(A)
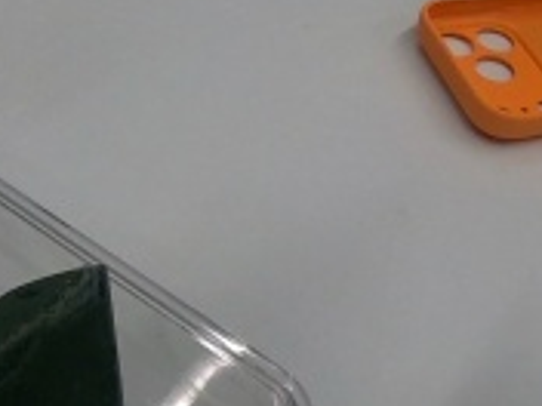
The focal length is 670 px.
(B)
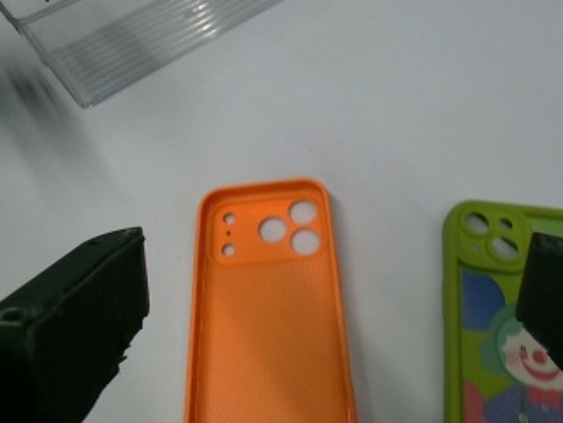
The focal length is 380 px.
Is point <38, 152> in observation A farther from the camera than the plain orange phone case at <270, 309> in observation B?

Yes.

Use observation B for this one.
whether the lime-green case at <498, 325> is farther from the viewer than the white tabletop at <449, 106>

No.

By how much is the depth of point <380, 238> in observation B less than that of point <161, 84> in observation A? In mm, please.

46 millimeters.

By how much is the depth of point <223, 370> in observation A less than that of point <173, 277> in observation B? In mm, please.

36 millimeters.

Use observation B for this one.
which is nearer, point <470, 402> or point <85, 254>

Point <85, 254>.

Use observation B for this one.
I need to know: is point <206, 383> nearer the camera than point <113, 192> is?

Yes.

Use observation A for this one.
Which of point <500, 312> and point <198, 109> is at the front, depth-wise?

Point <500, 312>.

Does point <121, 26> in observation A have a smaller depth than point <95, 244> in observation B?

No.

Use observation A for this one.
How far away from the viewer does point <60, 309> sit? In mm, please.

78 millimeters.

